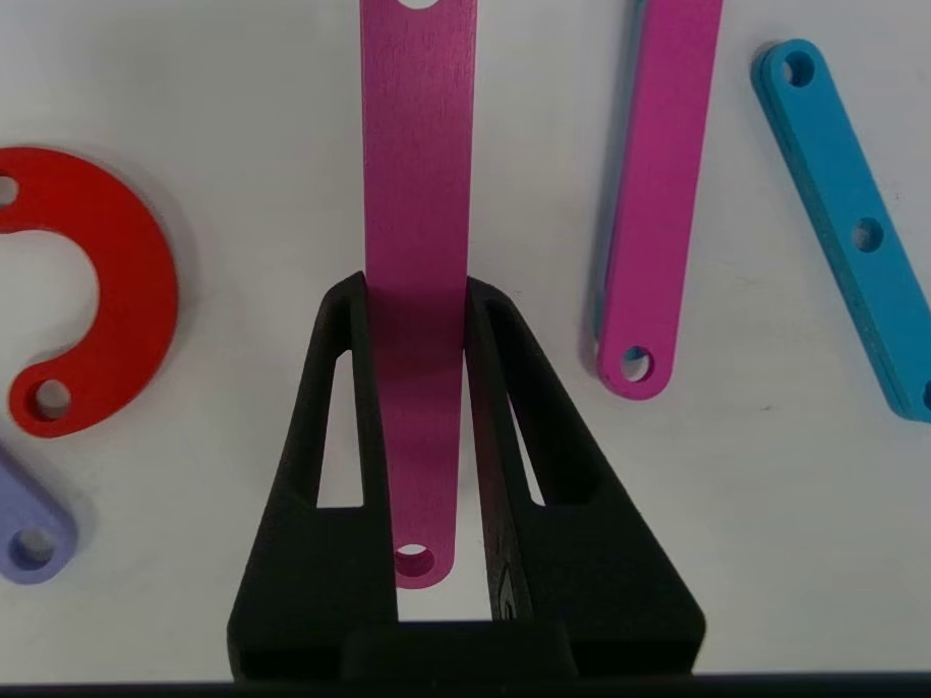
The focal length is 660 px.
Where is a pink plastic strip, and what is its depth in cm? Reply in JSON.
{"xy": [419, 40], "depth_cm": 10.4}
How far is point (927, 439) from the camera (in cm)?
19.1
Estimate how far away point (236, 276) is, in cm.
16.6
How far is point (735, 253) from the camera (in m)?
0.184
